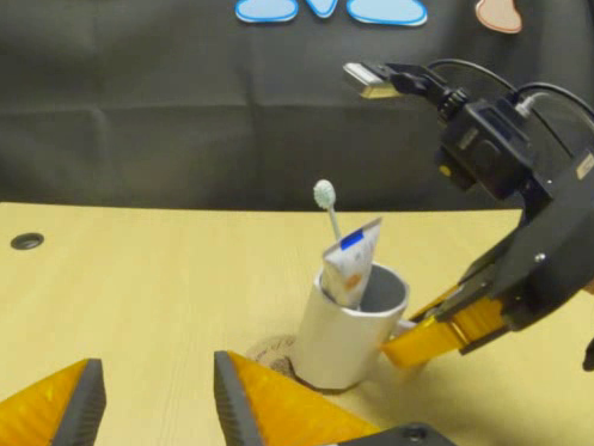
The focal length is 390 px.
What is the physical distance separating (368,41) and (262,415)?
846mm

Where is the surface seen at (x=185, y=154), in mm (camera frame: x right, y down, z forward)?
(-231, -165, 774)

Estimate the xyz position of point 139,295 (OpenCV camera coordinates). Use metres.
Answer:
(-0.190, 0.106, 0.439)

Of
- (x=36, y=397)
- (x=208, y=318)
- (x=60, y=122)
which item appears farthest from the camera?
(x=60, y=122)

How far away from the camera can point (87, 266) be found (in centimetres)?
47.8

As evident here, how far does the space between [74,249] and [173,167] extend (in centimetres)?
33.1

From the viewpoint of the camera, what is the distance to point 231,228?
0.642 meters

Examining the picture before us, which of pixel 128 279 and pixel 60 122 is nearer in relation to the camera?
pixel 128 279

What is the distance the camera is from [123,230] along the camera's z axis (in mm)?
597

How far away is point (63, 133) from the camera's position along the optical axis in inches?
27.70

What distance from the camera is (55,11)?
1.978 ft

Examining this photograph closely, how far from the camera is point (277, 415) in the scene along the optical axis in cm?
10.6

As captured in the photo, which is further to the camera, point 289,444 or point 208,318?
point 208,318

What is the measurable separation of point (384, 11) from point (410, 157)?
37.3cm

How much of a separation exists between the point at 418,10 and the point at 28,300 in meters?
1.002

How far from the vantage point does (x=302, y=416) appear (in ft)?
0.347

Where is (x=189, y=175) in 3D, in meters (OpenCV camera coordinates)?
(-0.228, -0.117, 0.790)

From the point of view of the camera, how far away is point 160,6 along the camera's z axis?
2.151 feet

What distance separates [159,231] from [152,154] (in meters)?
0.251

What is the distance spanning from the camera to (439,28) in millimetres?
771

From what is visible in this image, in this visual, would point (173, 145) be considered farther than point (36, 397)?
Yes

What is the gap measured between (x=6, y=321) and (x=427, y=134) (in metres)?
0.894

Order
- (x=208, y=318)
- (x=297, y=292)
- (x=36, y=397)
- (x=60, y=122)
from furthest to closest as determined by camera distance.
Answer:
1. (x=60, y=122)
2. (x=297, y=292)
3. (x=208, y=318)
4. (x=36, y=397)
